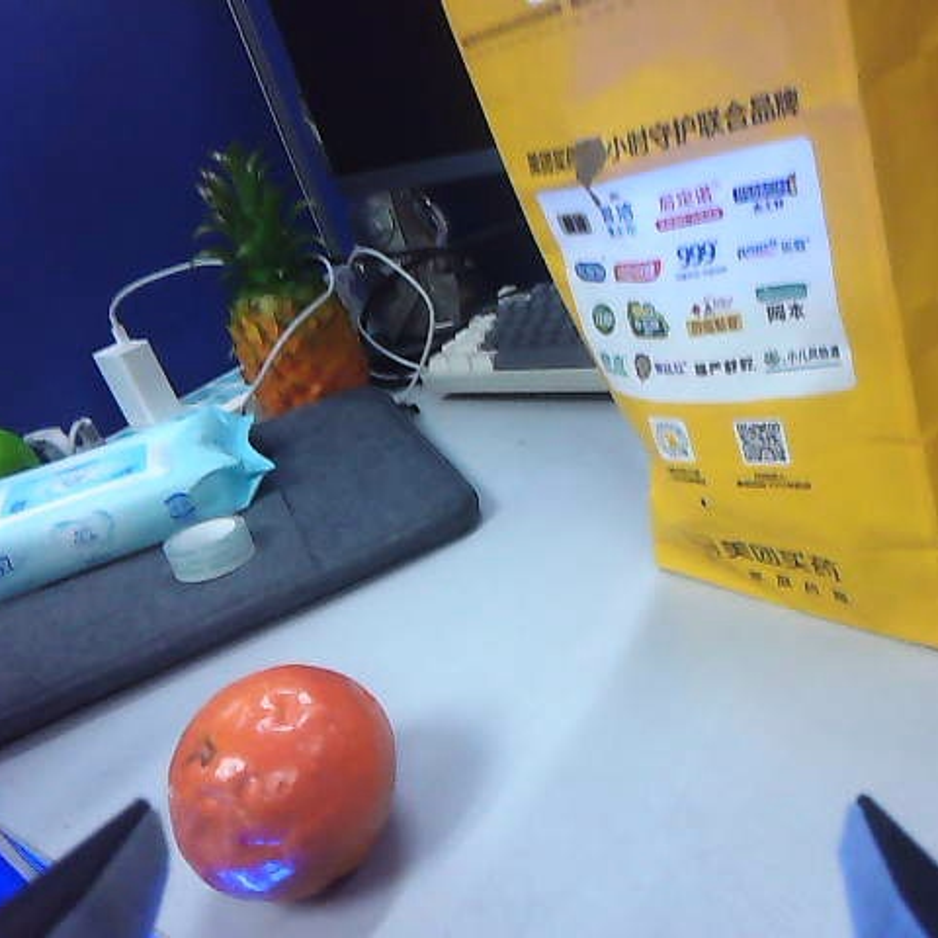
Prompt: What is the depth gap between the gripper fingertips and the creased yellow paper bag at pixel [811, 294], along the approach direction only?
(1) 86.6 centimetres
(2) 22.0 centimetres
(3) 43.6 centimetres
(4) 171.9 centimetres
Response: 2

Prompt: The creased yellow paper bag at pixel [811, 294] sits on which side of the fingers, left or right?
(1) right
(2) left
Response: 1

